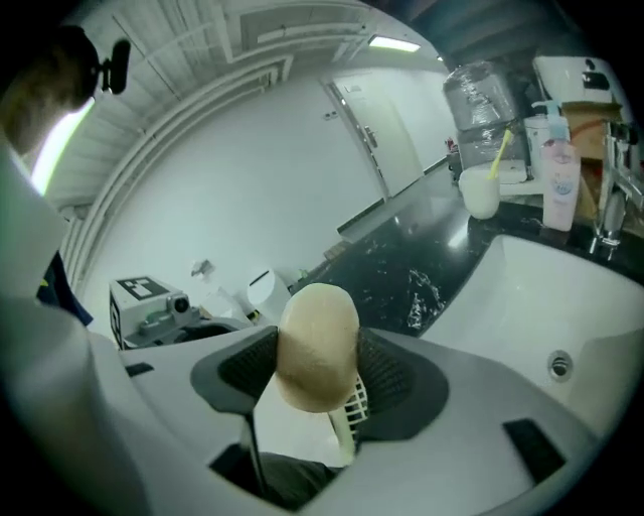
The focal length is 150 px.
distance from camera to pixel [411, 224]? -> Roughly 33.7 cm.
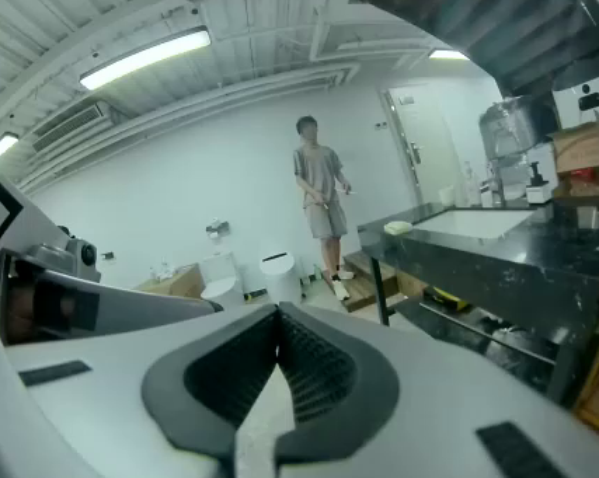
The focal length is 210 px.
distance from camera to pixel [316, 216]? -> Roughly 215.2 cm.
